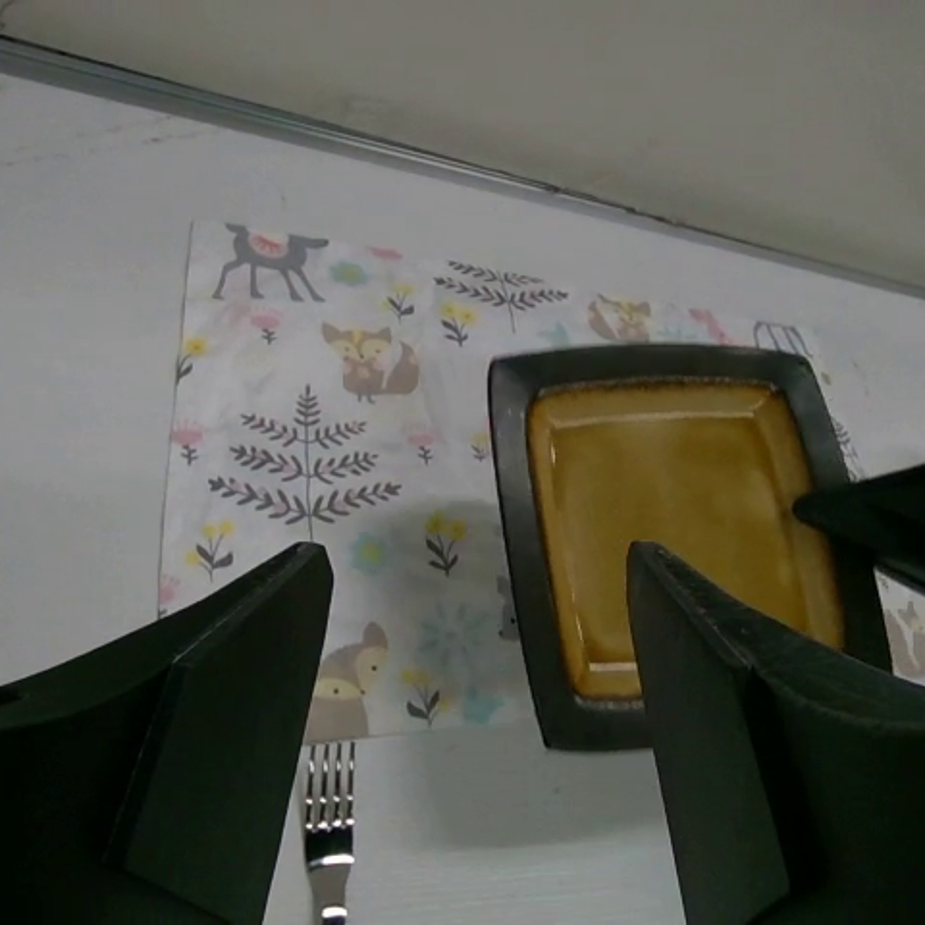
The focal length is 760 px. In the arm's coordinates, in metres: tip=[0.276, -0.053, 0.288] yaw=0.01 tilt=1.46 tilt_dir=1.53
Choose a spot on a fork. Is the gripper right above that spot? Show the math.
Fork: at (332, 769)
Spot straight below the gripper: (291, 788)
Error right in the picture ~ 0.019 m
Error up in the picture ~ 0.011 m
Picture right, in the arm's axes = (cos(yaw), sin(yaw)) = (cos(0.01), sin(0.01)) = (1.000, 0.010)
Picture up, in the arm's axes = (-sin(yaw), cos(yaw)) = (-0.010, 1.000)
Move = error right * picture right + error up * picture up = 0.019 * (1.000, 0.010) + 0.011 * (-0.010, 1.000) = (0.019, 0.011) m
Target = tip + move = (0.276, -0.053) + (0.019, 0.011) = (0.295, -0.042) m
Distance to move = sqrt(0.019**2 + 0.011**2) = 0.022 m
Lined up (within 0.02 m)? 0.022 >= 0.02, so no
